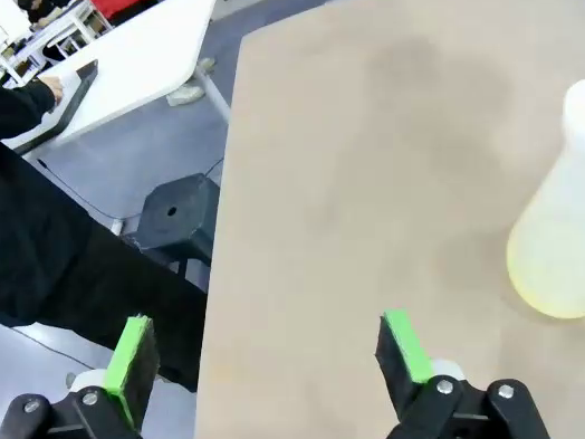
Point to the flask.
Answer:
[573, 223]

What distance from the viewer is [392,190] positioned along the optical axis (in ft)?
1.25

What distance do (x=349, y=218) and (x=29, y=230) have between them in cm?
49.4

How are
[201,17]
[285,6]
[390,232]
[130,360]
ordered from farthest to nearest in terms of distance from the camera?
[285,6]
[201,17]
[390,232]
[130,360]

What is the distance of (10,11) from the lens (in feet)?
8.57

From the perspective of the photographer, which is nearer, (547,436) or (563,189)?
(547,436)

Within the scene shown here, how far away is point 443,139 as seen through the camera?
1.292ft

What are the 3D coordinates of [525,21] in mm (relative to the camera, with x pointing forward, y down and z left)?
(449, -269, -328)

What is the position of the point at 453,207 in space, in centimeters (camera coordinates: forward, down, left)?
(34.6, -1.1, -14.6)

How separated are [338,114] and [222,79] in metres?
2.01

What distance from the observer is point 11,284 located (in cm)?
52.7

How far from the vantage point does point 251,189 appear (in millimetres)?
456

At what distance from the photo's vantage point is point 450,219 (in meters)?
0.34

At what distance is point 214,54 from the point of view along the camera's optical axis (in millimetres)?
2538

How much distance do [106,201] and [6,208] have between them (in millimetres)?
1746

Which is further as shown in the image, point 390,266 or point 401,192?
point 401,192

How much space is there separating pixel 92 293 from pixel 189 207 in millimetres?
536

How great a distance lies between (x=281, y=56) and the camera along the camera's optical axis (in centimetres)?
60.4
